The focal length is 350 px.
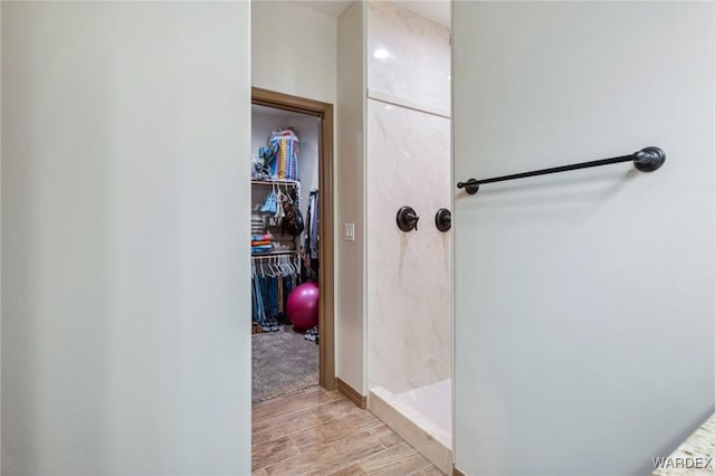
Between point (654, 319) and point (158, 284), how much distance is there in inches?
50.8

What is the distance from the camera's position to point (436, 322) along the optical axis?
8.39ft

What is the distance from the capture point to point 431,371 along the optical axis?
2514 mm

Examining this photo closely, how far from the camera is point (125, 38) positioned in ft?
2.69

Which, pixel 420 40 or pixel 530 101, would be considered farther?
pixel 420 40

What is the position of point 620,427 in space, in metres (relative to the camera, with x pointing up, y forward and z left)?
(-0.55, 1.02, -0.76)

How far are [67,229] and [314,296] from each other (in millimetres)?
3188

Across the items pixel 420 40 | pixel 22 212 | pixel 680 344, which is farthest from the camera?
pixel 420 40

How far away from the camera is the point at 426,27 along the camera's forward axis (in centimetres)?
250

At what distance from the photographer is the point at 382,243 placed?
2.31 meters

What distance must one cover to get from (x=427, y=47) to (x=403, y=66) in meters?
0.29

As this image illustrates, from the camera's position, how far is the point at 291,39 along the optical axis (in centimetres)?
234

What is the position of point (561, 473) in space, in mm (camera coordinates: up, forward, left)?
(-776, 1163, -673)

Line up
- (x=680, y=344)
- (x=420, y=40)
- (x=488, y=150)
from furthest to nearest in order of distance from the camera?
(x=420, y=40), (x=488, y=150), (x=680, y=344)

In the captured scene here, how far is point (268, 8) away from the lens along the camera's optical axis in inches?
89.0

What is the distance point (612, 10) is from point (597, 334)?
96cm

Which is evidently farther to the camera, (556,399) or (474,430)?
(474,430)

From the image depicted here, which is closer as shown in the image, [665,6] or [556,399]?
[665,6]

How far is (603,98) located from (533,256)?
53 centimetres

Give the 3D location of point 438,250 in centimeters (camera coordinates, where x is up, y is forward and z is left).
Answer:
(-9, 256, -59)

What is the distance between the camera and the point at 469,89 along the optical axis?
148 centimetres

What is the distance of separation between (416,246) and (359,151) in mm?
755

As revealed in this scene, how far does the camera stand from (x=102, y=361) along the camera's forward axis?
794 mm
